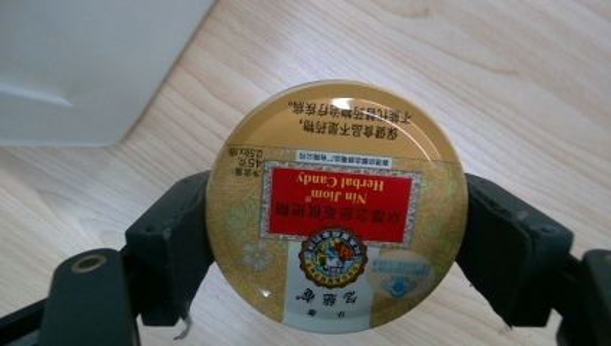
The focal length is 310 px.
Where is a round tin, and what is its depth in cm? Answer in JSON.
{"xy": [336, 203], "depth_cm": 7.9}
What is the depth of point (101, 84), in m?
0.143
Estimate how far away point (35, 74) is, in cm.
11.0
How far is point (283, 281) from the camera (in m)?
0.083
